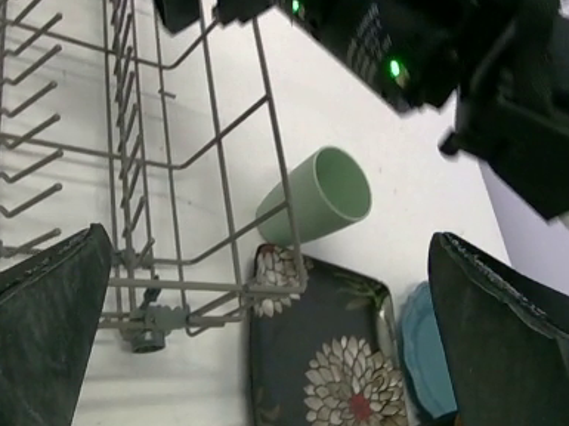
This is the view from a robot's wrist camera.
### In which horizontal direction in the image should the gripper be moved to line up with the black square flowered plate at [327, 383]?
Right.

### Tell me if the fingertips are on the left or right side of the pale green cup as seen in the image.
Left.

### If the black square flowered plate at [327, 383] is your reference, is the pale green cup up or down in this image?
Up.

